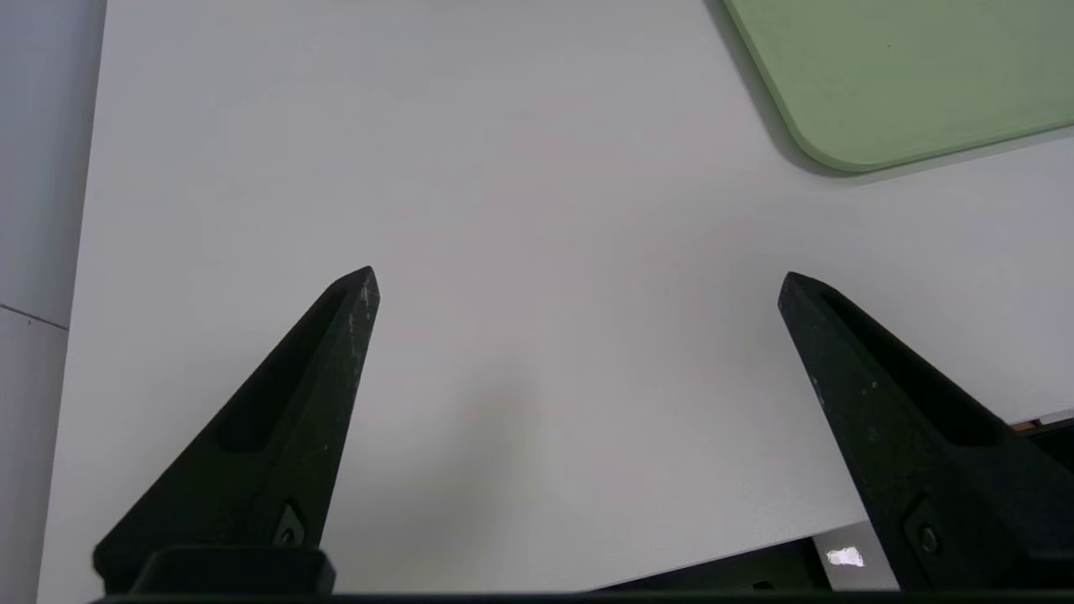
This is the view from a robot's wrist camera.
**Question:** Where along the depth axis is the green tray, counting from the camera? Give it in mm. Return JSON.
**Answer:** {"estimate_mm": 323}

